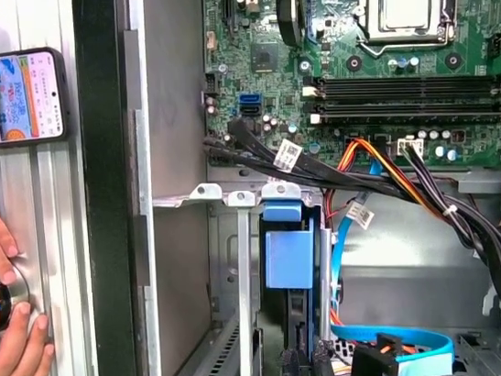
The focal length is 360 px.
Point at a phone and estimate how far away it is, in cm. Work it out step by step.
Position in the image: (26, 95)
Opposite edges: (26, 51), (28, 140)
Span in pixels = √((28 - 26)² + (140 - 51)²) = 89 px
Physical span ≈ 7.6 cm
Distance = focal length × physical span / span in pixels = 360 × 7.6 / 89 = 30.7 cm
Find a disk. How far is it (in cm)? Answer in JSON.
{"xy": [288, 258], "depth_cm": 16.4}
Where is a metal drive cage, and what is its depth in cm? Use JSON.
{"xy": [228, 195], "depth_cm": 16.2}
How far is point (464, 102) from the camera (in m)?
0.28
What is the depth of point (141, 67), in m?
0.15
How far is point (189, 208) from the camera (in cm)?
27.4
